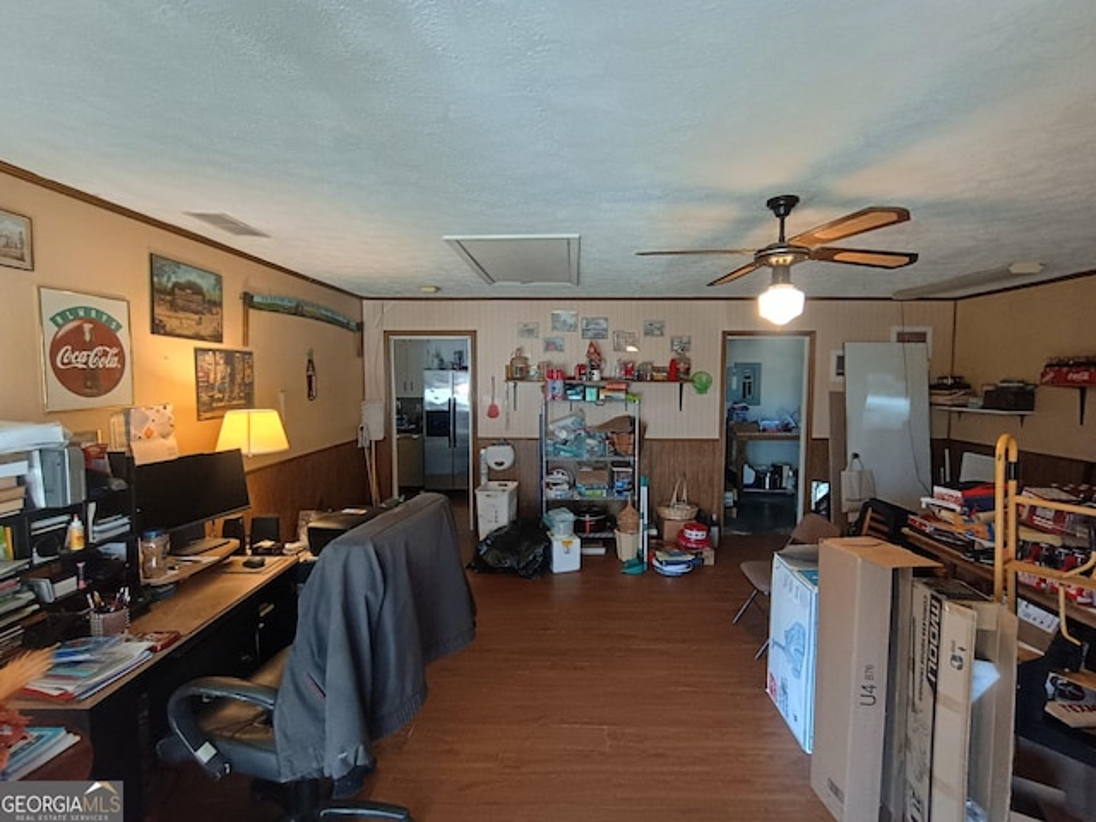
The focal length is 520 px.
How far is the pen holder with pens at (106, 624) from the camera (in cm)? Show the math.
Edge pixels: (89, 624), (129, 621)
True size ≈ 13.8 cm
Apparent size = √((129 − 89)² + (624 − 621)²) = 40 px
Distance from the camera = focal length × true size / apparent size = 520 × 13.8 / 40 = 179.4 cm
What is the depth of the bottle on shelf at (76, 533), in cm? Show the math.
Edge pixels: (75, 513), (75, 552)
True size ≈ 13.1 cm
Apparent size = 552 − 513 = 39 px
Distance from the camera = focal length × true size / apparent size = 520 × 13.1 / 39 = 174.7 cm
